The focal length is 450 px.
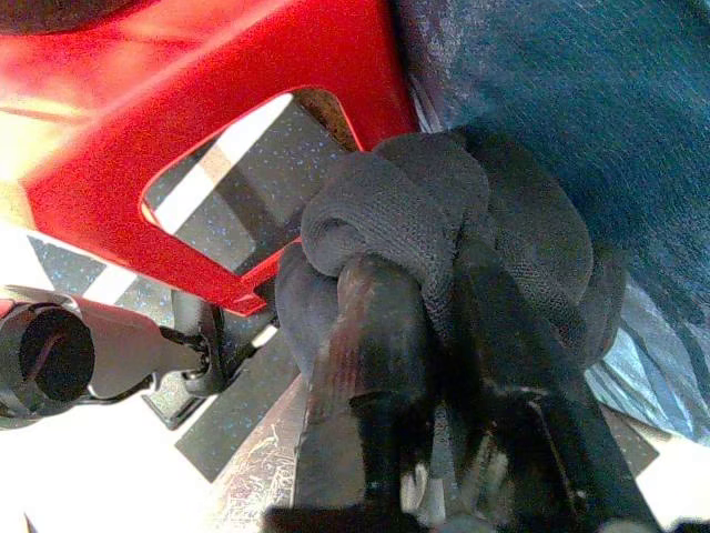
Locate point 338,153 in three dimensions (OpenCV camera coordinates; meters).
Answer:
(-0.021, -0.163, 0.684)

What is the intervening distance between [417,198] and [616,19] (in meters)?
0.11

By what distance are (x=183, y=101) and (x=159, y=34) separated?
0.04 metres

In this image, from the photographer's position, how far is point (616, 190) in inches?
7.24

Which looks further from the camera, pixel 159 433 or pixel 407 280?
pixel 159 433

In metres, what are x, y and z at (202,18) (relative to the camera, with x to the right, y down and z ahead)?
(-0.082, -0.132, 0.243)

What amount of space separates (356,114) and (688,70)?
0.24 meters

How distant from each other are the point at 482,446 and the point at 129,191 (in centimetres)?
29.0

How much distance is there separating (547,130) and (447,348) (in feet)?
0.51

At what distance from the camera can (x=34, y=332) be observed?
0.33 meters

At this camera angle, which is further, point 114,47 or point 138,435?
point 138,435

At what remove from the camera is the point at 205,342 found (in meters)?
0.65

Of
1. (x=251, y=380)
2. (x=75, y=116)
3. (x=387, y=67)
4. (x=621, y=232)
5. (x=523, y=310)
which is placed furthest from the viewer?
(x=251, y=380)

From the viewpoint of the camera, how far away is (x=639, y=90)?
0.482 feet

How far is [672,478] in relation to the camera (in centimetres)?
60.5

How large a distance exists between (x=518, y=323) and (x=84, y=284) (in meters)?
0.82

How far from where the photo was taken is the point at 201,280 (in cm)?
48.3

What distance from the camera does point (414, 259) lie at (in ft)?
0.25

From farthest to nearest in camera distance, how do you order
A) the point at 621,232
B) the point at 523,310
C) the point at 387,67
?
the point at 387,67, the point at 621,232, the point at 523,310

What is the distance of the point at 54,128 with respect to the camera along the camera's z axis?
243mm

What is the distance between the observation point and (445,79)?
239 mm

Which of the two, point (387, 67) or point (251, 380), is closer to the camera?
point (387, 67)

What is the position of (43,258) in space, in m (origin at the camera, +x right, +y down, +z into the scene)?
(-0.522, -0.003, 0.752)
